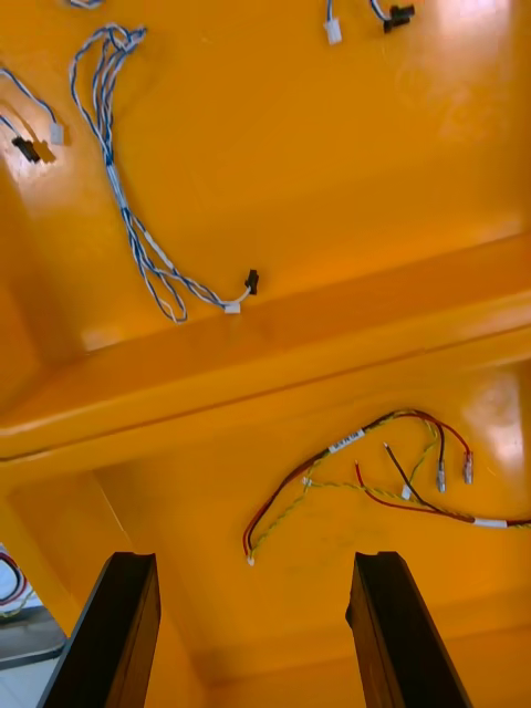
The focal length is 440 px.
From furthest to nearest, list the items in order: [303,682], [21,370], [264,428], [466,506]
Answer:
1. [303,682]
2. [466,506]
3. [264,428]
4. [21,370]

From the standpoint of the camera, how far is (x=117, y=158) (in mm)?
209

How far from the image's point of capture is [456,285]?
7.62 inches

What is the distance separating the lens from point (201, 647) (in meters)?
0.345

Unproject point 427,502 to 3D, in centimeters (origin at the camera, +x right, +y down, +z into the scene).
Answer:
(11.3, 9.9, 28.7)

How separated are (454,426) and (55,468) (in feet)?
0.736

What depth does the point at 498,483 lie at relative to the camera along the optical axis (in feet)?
0.933

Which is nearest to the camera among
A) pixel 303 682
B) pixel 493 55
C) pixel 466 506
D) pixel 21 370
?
pixel 493 55

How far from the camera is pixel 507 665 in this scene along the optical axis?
1.056 ft

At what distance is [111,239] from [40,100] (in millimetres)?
68

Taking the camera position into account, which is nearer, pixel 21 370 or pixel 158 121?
pixel 158 121

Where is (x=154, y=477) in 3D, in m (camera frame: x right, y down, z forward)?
(-0.066, 0.080, 0.281)

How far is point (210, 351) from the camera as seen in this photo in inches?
8.02

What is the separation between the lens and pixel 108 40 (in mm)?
189

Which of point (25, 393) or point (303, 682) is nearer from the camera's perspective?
point (25, 393)

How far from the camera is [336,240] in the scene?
0.225 m

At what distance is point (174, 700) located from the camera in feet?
1.020

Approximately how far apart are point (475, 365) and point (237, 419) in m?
0.104

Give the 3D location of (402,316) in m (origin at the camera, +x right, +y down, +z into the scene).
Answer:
(0.061, -0.015, 0.182)

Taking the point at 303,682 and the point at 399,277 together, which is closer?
the point at 399,277

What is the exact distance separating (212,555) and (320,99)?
0.288 m

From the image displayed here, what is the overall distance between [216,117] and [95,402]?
5.56 inches

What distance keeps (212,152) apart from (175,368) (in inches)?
4.13
